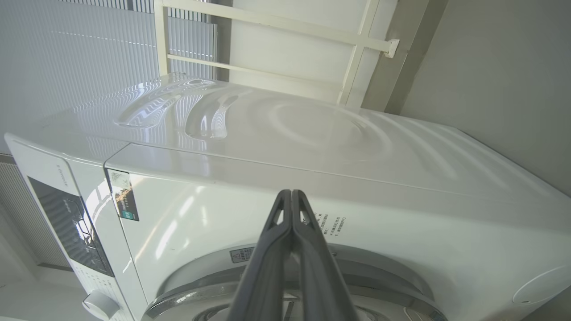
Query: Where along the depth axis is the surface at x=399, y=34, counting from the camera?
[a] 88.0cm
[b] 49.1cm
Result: [a] 88.0cm
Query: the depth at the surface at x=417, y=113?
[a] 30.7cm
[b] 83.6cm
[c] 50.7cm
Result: [b] 83.6cm
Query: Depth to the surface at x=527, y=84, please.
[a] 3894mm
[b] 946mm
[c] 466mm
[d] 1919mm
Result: [c] 466mm
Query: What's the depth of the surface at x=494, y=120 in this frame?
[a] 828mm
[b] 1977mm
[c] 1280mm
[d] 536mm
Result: [d] 536mm
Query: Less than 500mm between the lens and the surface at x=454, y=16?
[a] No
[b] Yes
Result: [a] No
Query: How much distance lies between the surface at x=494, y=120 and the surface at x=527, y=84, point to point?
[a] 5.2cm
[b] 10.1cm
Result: [b] 10.1cm
